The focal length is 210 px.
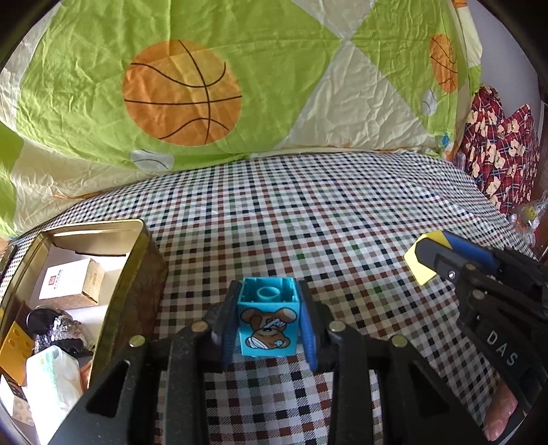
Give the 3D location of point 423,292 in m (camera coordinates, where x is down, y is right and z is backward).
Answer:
(0.053, 0.141, -0.146)

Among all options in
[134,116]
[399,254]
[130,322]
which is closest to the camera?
[130,322]

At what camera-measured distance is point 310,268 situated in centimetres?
17.4

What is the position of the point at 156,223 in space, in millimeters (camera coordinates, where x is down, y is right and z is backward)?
(-13, -132, -223)

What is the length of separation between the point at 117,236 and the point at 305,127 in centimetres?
29.0

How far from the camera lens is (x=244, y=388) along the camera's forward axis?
0.344 feet

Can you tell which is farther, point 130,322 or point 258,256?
point 258,256

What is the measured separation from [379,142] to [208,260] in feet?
1.22

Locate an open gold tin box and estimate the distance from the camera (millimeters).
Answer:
(103,229), 146 millimeters

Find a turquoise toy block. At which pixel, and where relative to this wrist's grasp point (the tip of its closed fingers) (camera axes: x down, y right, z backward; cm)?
(267,318), offset (0.9, 0.0, 2.9)

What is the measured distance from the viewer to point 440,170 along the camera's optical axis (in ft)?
1.01

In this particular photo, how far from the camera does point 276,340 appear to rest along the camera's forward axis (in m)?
0.10

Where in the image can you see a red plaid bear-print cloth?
(497, 144)

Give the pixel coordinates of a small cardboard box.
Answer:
(74,282)

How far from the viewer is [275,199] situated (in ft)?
0.81

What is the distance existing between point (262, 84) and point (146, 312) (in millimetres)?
287

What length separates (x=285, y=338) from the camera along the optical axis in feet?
0.34

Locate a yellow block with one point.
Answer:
[14,353]

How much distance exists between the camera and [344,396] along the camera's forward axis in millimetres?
43

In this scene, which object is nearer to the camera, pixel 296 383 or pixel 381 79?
pixel 296 383

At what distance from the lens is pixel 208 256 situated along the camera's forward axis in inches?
7.31

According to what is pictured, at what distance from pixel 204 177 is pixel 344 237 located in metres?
0.21
